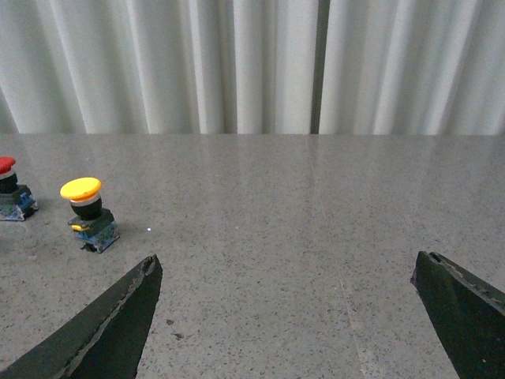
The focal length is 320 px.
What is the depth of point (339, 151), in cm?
59.4
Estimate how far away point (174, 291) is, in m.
0.299
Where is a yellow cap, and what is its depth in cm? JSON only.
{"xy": [80, 189], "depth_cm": 31.4}
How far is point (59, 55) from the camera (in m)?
0.644
